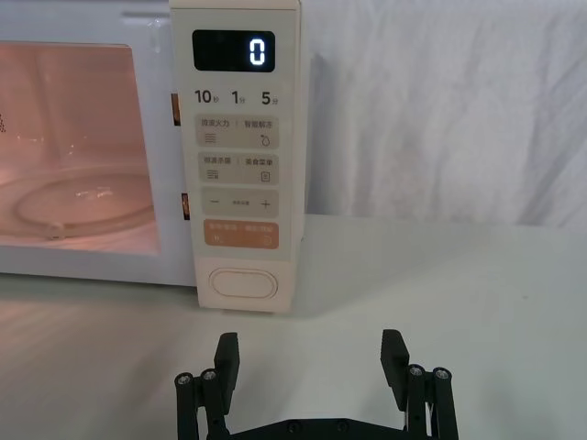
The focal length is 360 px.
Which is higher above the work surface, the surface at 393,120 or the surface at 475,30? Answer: The surface at 475,30.
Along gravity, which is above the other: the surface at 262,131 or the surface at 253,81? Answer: The surface at 253,81.
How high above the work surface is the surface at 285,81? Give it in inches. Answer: 8.0 inches.
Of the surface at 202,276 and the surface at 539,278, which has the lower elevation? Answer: The surface at 539,278.
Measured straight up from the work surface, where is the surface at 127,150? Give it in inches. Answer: 3.0 inches.
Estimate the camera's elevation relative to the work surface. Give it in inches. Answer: 8.6 inches.
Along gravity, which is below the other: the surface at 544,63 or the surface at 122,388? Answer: The surface at 122,388.
